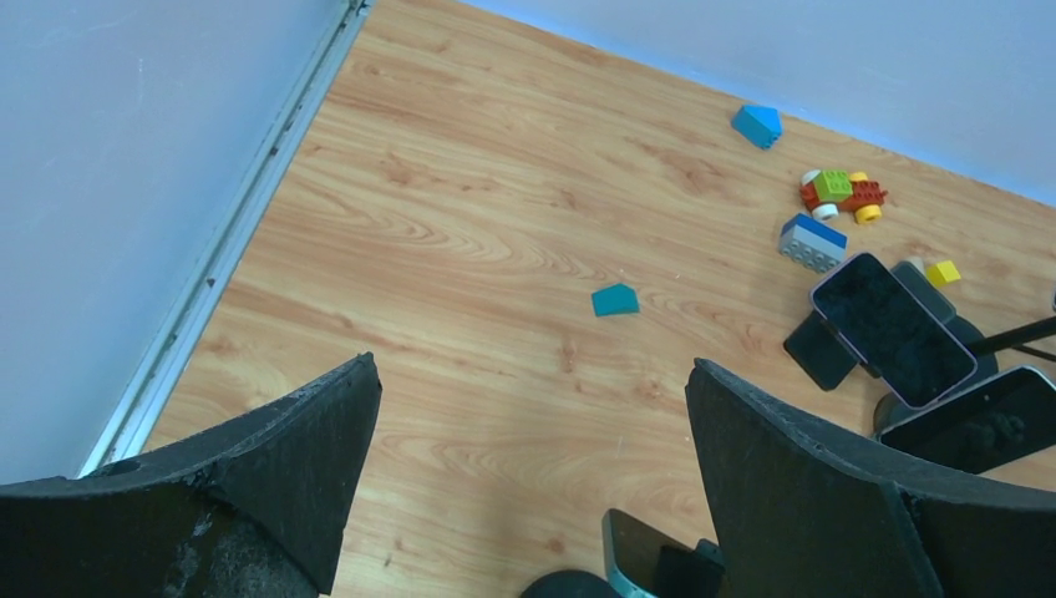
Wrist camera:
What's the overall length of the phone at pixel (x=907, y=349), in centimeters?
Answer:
14.9 cm
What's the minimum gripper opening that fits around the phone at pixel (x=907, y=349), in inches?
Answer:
2.9 in
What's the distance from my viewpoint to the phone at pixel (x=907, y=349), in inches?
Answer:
19.6 in
